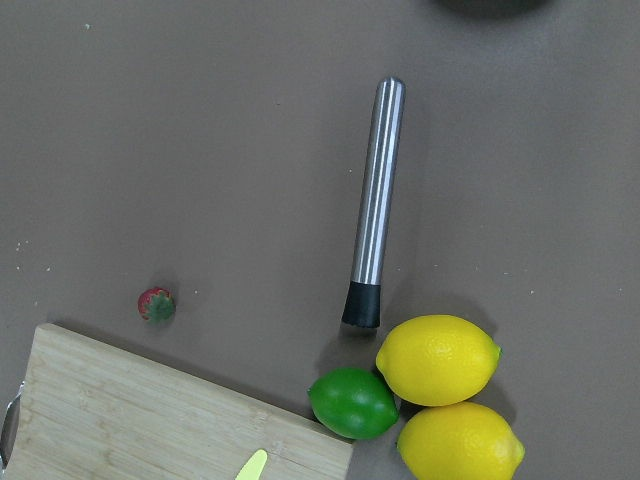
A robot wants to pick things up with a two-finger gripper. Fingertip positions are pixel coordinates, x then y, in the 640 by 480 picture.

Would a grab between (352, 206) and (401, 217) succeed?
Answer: Yes

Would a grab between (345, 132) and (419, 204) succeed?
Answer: Yes

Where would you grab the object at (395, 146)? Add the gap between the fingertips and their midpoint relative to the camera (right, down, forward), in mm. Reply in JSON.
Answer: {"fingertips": [[350, 201], [404, 206]], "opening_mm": 46, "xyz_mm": [47, -30, 393]}

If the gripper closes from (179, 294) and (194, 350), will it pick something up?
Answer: No

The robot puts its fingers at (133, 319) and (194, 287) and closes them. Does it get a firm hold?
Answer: Yes

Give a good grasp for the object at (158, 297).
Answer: [[157, 275], [168, 331]]

